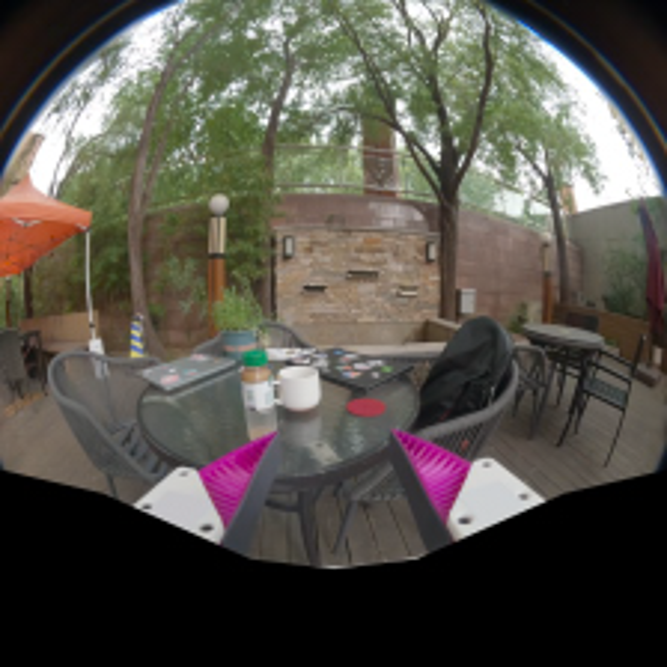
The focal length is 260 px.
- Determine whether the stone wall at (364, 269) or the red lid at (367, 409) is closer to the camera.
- The red lid, by the look of it.
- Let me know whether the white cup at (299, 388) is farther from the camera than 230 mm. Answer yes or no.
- yes
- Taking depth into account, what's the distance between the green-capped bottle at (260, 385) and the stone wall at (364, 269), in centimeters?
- ~365.4 cm
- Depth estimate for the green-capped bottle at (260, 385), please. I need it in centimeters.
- The depth is 39.7 cm.
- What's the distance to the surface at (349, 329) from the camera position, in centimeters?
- The surface at (349, 329) sits about 400.5 cm away.
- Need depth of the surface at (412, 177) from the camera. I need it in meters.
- It's roughly 3.616 m from the lens.
